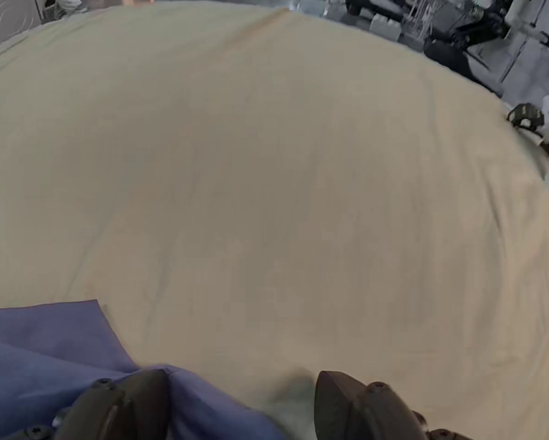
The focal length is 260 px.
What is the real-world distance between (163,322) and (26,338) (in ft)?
0.268

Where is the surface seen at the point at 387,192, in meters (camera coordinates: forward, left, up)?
(0.166, -0.075, 0.020)

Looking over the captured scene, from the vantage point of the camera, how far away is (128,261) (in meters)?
0.113

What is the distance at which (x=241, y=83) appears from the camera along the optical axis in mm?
216

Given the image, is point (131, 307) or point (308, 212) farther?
point (308, 212)

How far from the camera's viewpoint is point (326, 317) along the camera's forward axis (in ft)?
0.373

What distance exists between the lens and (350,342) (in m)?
0.109

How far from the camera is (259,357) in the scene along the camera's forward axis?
0.325 ft

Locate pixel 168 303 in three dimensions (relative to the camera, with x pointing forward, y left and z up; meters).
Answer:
(0.105, 0.047, -0.037)

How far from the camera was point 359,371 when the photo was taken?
0.333 ft

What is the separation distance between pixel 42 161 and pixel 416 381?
27.7 cm

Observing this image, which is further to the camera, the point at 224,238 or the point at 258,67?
the point at 258,67

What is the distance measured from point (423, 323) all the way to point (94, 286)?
0.556 ft

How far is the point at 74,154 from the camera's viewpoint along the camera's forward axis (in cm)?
14.8

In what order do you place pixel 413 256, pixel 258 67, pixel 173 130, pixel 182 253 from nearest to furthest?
pixel 182 253 < pixel 413 256 < pixel 173 130 < pixel 258 67

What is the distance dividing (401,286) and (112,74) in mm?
314

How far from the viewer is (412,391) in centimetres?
9.8

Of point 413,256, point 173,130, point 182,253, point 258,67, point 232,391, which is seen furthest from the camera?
point 258,67

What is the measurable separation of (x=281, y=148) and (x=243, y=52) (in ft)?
0.568

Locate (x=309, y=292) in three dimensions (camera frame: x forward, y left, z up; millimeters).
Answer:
(119, -17, -34)

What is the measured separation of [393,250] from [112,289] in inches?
5.90

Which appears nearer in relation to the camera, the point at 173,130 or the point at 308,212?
the point at 308,212

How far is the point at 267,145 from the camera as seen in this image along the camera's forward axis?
0.172 metres
